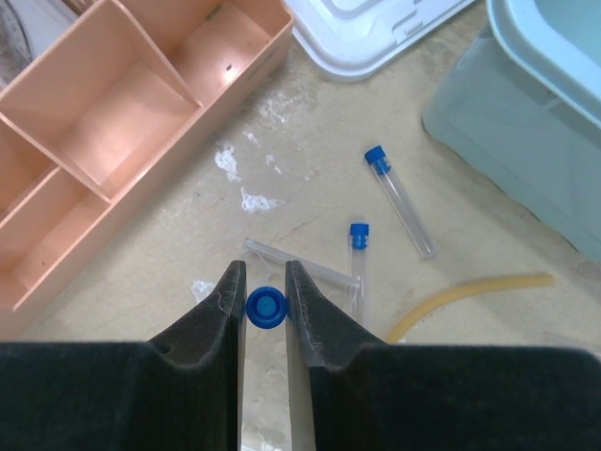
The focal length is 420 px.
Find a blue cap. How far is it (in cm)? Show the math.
Position in the image: (267, 301)
Edges: (266, 287), (266, 328)
Size in the image = 328 - 287 = 41 px
True size ≈ 1.2 cm
Distance = focal length * true size / size in the image = 420 * 1.2 / 41 = 12.3 cm
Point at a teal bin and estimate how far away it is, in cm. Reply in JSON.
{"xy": [547, 109], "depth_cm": 18.6}
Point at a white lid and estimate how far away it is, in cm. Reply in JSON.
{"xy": [358, 25], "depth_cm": 29.1}
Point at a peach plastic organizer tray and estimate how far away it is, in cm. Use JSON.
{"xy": [24, 239], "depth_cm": 24.6}
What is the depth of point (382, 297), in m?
0.287
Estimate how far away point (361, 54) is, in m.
0.287
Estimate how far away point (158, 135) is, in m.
0.263
